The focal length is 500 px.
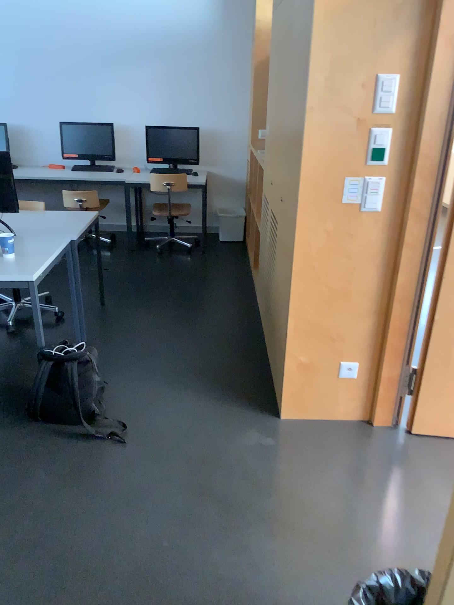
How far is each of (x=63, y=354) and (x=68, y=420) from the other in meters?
0.33

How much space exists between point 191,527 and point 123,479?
1.29 feet

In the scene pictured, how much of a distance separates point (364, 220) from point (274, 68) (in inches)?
54.8

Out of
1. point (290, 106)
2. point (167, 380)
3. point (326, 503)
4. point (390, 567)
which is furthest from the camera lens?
point (167, 380)

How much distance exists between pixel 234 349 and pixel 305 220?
4.30 feet

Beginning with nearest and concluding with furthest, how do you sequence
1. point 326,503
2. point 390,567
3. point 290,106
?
point 390,567 < point 326,503 < point 290,106

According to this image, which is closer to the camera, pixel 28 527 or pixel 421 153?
pixel 28 527

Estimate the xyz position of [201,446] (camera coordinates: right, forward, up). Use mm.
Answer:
(-119, 2387, -715)

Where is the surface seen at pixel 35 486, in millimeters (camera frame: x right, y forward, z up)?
(-801, 2115, -803)

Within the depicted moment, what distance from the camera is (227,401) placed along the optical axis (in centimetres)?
275

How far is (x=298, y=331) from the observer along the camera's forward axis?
2416 mm

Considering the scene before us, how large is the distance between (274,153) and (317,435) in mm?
1713

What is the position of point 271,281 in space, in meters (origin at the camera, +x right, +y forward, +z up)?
(0.29, 3.14, 0.09)

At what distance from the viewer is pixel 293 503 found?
6.77 ft

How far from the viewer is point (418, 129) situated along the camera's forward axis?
2.05m

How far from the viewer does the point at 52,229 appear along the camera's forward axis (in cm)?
318

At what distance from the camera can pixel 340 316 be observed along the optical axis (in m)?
2.40

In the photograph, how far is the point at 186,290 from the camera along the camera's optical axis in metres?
4.26

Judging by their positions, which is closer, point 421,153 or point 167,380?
point 421,153

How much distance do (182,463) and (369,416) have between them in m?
0.99

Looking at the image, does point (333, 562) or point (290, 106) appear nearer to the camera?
point (333, 562)

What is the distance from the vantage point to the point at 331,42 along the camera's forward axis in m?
1.96

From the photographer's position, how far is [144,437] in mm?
2441
